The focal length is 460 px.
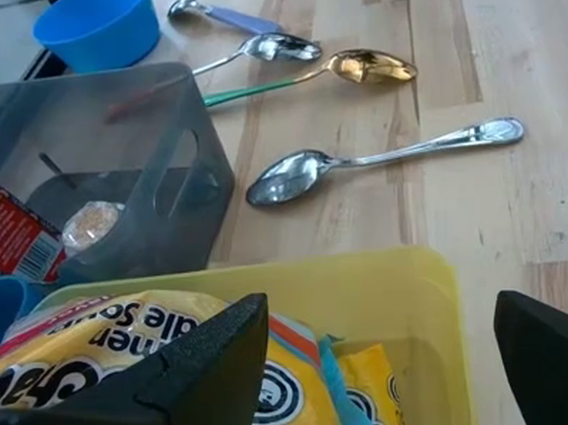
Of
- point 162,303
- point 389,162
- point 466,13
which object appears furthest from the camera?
point 466,13

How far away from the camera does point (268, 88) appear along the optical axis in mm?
374

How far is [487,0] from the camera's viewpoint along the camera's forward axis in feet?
1.20

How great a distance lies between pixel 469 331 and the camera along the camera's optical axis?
0.21m

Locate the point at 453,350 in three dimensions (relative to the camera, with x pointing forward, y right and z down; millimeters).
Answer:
(183, 71, 58)

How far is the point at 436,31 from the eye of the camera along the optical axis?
359 millimetres

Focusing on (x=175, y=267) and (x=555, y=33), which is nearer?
(x=175, y=267)

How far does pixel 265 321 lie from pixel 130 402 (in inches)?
1.74

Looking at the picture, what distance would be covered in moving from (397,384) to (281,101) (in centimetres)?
23.9

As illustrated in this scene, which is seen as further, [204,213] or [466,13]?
[466,13]

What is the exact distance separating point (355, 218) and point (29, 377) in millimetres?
185

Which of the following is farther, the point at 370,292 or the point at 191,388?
the point at 370,292

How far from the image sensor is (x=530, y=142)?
0.26 metres

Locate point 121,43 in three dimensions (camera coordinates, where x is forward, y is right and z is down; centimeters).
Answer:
(46.0, -15.0, -15.9)

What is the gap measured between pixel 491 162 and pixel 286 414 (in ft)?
0.67

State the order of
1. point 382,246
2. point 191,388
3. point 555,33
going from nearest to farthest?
1. point 191,388
2. point 382,246
3. point 555,33

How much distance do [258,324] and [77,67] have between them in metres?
0.45

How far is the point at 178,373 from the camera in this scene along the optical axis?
0.224ft

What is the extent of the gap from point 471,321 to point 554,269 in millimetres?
50

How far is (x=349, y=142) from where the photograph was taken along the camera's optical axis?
0.31 m

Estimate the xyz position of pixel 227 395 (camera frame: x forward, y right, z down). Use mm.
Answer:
(78, -9, 31)

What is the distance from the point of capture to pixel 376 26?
0.39 meters

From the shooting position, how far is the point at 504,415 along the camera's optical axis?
18.0 centimetres
